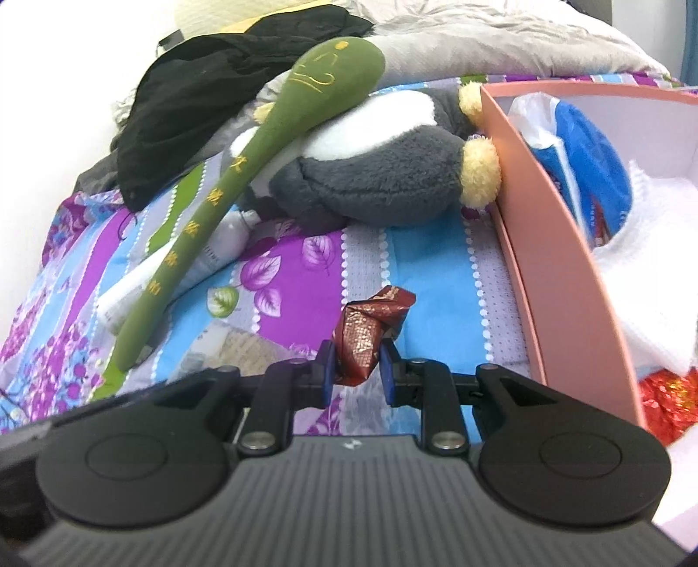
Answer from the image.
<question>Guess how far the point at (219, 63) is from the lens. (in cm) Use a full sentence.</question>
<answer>The photo places the point at (219, 63) at a depth of 43.3 cm.</answer>
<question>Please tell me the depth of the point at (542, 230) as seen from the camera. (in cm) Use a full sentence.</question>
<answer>From the lens, the point at (542, 230) is about 15.3 cm away.</answer>
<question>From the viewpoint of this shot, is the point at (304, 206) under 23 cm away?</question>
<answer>No</answer>
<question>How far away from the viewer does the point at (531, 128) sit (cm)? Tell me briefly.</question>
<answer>The point at (531, 128) sits 14.6 cm from the camera.</answer>
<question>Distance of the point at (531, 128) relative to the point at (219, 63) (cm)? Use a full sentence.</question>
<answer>The point at (219, 63) and the point at (531, 128) sit about 51.3 cm from each other.</answer>
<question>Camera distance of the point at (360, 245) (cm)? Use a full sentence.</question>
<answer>The camera is separated from the point at (360, 245) by 30.3 cm.</answer>
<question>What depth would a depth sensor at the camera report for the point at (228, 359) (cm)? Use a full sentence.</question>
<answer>The distance between the camera and the point at (228, 359) comes out to 17.5 cm.</answer>
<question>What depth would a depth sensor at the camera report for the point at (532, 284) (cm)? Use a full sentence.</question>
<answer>From the look of it, the point at (532, 284) is 18.0 cm from the camera.</answer>
